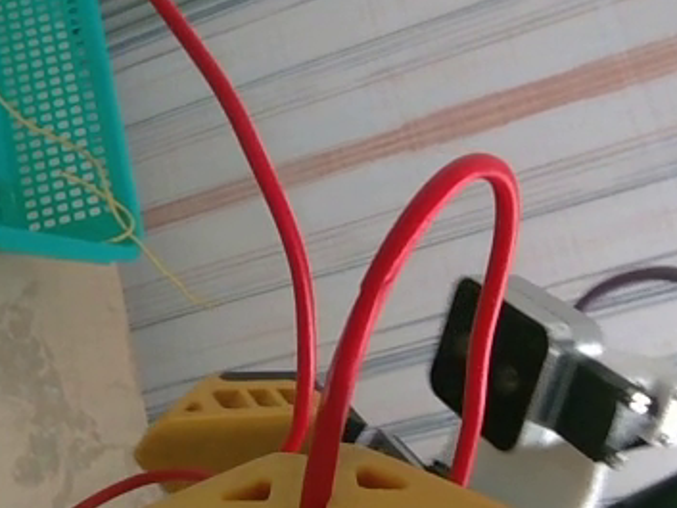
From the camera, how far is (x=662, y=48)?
30.25 inches

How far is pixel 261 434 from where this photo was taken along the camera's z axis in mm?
220

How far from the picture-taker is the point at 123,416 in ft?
2.42

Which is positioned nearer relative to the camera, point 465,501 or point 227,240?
point 465,501

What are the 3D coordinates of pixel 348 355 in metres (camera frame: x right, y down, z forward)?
(0.001, 0.011, 0.080)

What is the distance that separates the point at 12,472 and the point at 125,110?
477 millimetres

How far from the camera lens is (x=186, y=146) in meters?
0.87

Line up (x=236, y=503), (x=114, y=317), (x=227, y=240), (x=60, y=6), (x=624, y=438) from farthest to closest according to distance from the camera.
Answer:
1. (x=227, y=240)
2. (x=114, y=317)
3. (x=60, y=6)
4. (x=624, y=438)
5. (x=236, y=503)

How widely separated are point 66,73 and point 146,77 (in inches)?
9.58

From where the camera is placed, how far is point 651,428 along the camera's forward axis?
224 mm

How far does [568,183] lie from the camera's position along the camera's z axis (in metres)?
0.78

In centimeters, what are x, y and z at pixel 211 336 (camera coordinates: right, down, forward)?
(-14.4, 9.2, 84.8)

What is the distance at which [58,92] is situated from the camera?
65.3cm

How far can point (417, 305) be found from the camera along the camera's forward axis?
80.5 centimetres

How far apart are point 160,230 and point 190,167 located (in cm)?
8.3

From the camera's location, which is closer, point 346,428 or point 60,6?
point 346,428

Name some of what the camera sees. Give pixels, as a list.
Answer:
- glossy red cable (273,184)

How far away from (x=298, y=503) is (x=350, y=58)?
80.1 cm
